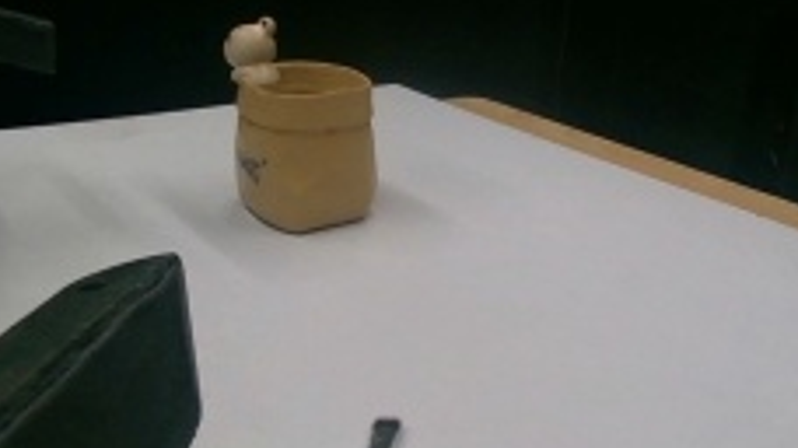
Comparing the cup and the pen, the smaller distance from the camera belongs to the pen.
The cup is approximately 7.2 cm in width.
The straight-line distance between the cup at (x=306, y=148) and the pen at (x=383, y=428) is 18.2 cm.
